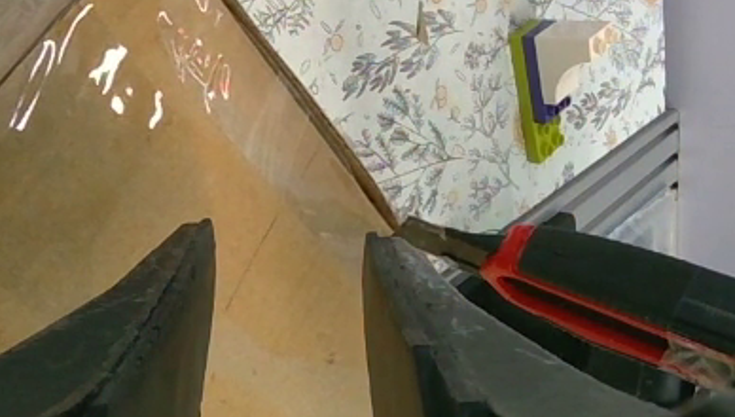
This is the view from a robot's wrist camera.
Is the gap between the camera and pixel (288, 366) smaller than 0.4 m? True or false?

True

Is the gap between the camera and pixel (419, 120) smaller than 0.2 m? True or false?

False

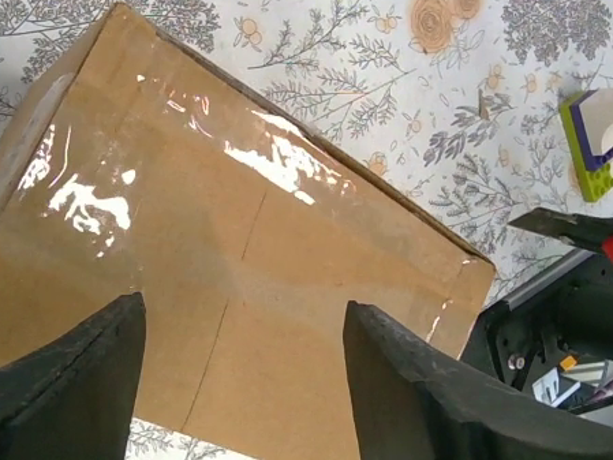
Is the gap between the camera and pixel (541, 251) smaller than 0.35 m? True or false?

False

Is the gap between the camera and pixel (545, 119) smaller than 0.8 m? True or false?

True

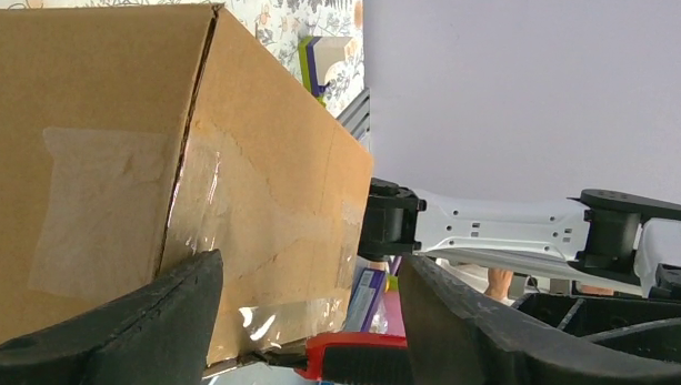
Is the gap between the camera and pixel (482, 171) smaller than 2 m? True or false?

True

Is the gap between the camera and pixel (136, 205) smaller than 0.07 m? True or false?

False

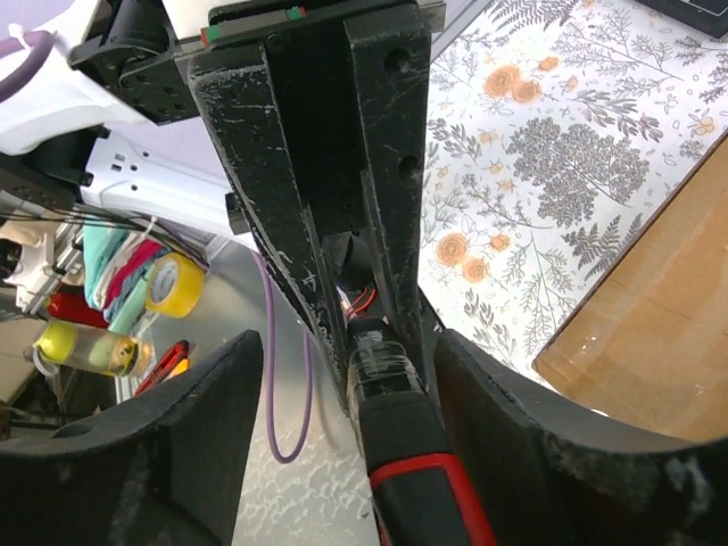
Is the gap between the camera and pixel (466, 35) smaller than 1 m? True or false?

True

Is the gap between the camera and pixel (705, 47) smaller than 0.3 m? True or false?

False

